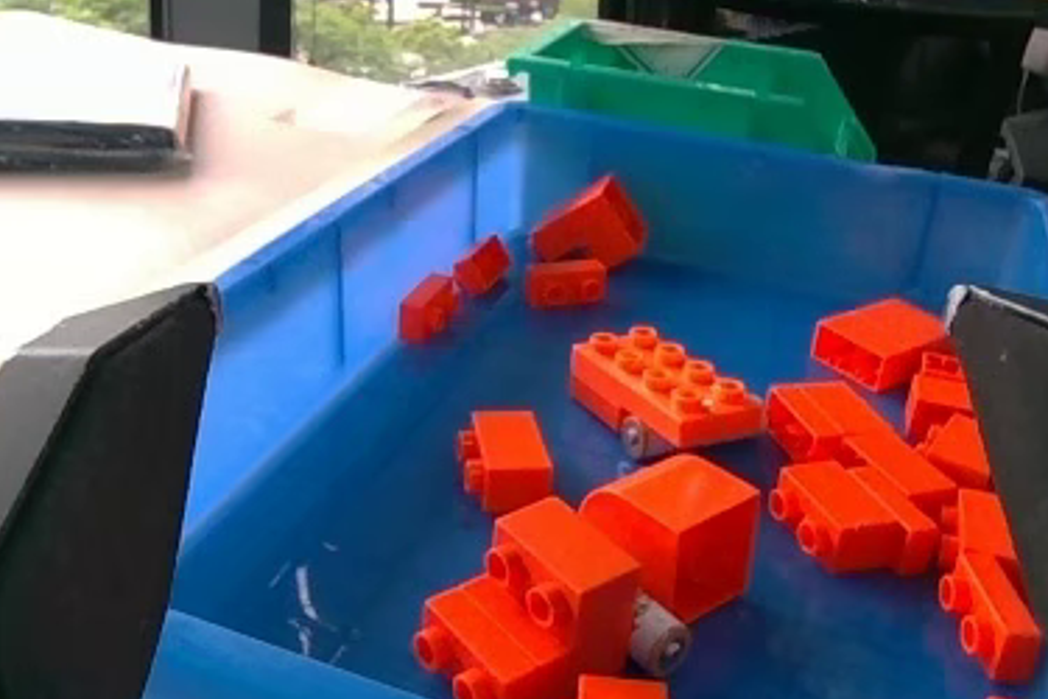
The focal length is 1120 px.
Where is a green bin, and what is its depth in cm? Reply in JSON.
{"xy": [644, 82], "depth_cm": 48.8}
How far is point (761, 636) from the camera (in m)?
0.271
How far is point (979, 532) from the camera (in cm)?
29.0
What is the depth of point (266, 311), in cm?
30.8
